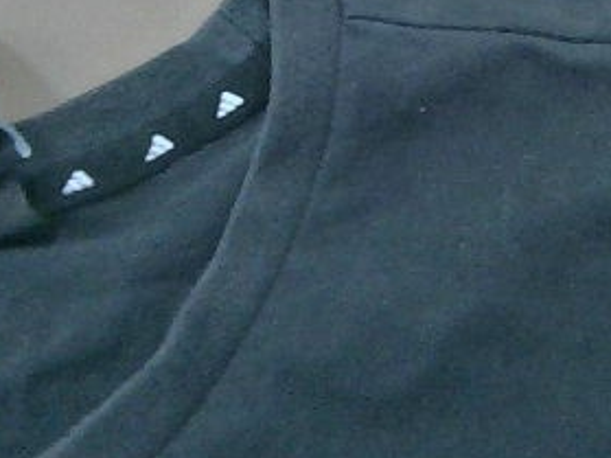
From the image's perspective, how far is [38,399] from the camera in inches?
8.90

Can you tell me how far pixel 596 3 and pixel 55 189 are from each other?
12.9cm

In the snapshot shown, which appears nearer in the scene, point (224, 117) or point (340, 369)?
point (340, 369)

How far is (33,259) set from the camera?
0.233m

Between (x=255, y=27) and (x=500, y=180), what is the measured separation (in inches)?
2.63

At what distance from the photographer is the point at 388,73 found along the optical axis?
22.2 centimetres

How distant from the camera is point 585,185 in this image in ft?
0.699

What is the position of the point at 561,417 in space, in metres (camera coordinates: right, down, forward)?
(0.051, 0.038, 0.205)

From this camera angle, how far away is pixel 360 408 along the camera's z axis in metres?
0.212

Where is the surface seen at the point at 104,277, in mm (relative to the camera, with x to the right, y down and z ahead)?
(-43, 10, 229)

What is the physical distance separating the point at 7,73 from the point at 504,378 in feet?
0.452

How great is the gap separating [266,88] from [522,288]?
74mm

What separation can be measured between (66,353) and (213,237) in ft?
0.128

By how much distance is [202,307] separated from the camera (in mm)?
220

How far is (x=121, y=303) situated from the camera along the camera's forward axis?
0.743 feet

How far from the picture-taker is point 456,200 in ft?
0.715

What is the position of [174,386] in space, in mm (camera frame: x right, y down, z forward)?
(-27, 32, 217)

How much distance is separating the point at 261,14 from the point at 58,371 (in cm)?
9.0

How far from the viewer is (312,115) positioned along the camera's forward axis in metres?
0.223
